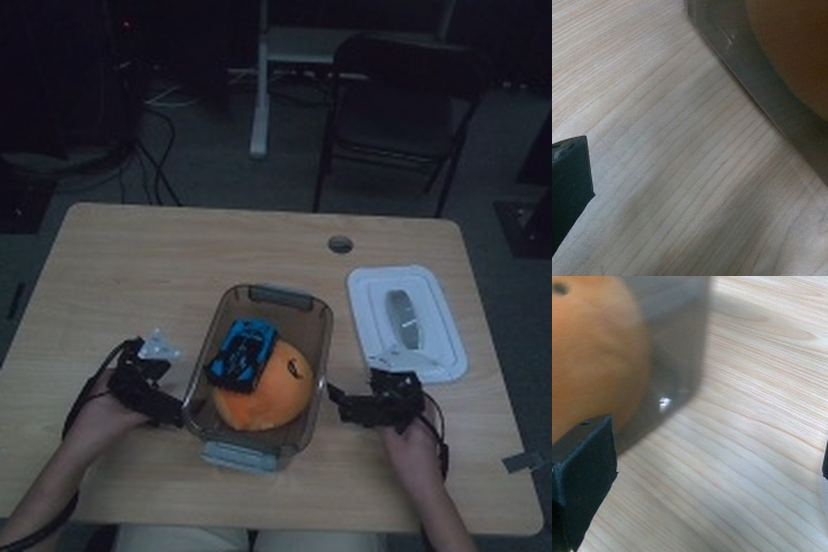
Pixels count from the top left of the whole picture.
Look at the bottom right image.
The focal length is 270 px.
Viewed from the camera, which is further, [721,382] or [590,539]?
[721,382]

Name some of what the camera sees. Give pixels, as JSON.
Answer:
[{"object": "bin wall", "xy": [679, 344]}]

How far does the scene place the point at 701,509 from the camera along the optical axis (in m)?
0.136

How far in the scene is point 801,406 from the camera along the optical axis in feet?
0.564

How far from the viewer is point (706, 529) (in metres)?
0.130

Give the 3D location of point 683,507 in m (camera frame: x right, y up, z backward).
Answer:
(-0.003, -0.048, -0.137)

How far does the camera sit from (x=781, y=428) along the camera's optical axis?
6.40 inches

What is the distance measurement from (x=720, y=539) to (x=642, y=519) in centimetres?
4.0

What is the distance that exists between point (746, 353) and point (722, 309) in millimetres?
60

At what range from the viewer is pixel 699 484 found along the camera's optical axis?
0.473 feet

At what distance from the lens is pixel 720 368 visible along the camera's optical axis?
19.6cm

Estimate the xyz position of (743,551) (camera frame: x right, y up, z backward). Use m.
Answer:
(0.025, -0.064, -0.123)

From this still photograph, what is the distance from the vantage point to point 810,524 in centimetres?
12.9

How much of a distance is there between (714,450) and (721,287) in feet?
0.595

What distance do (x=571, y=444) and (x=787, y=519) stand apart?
0.109m

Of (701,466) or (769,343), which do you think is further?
(769,343)

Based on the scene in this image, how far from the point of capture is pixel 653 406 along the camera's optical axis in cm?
17.7

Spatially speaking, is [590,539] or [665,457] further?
[665,457]
